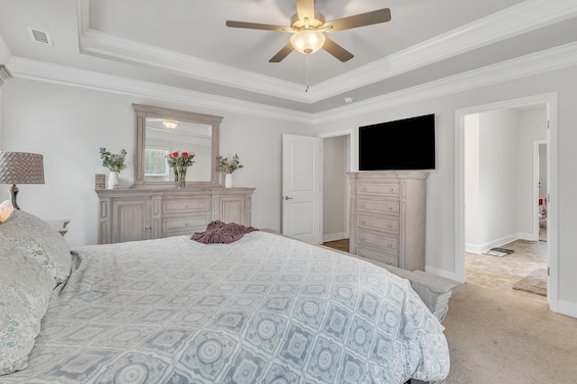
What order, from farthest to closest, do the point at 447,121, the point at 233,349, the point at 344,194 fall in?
the point at 344,194 → the point at 447,121 → the point at 233,349

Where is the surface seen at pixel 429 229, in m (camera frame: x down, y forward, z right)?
(0.50, 3.79, 1.88)

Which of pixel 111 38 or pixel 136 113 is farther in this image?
pixel 136 113

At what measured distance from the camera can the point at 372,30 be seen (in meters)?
2.77

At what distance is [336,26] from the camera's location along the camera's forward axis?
2165 millimetres

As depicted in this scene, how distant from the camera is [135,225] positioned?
3.64 m

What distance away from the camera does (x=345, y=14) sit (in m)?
2.55

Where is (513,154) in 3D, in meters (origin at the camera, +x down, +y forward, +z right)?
(-0.75, 5.66, 4.54)

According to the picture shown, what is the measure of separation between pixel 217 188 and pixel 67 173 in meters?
1.73

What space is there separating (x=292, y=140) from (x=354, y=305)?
414 centimetres

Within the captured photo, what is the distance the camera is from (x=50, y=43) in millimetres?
2868

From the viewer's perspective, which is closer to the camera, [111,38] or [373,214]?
[111,38]

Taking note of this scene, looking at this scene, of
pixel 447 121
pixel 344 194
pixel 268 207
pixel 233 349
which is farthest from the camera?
pixel 344 194

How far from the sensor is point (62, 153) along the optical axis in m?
3.53

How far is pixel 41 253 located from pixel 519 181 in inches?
291

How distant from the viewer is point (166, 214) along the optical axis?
12.6ft

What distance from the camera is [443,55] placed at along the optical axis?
2914mm

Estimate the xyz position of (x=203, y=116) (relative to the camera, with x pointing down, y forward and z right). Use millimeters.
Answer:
(-1105, 4354, -1241)

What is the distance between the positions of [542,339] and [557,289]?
0.76 metres

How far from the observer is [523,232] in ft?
19.0

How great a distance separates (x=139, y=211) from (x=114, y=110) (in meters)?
1.34

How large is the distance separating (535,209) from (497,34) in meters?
4.76

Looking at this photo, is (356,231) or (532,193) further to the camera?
(532,193)
